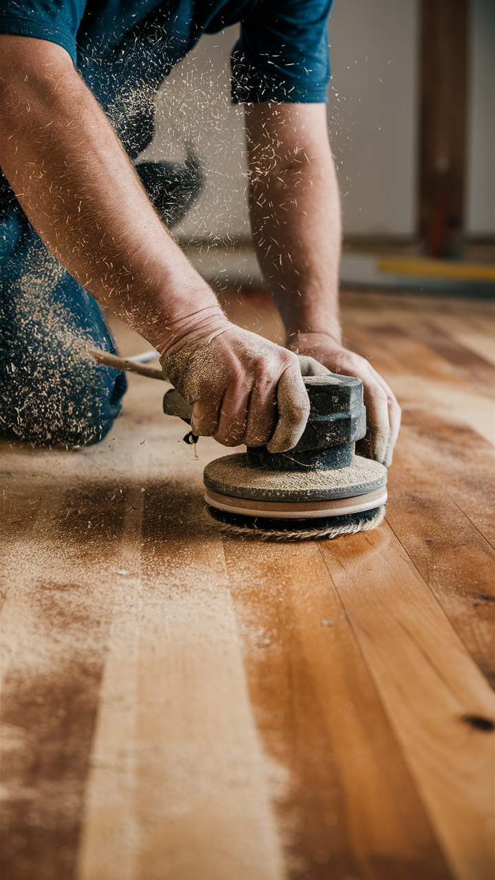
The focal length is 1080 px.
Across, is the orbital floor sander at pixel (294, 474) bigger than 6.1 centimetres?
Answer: yes
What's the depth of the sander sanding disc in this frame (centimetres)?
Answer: It's about 90.3 centimetres away.
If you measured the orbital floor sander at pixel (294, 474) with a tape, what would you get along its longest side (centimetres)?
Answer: That's around 27.6 centimetres.
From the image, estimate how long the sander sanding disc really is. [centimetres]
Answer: 15.3 centimetres.
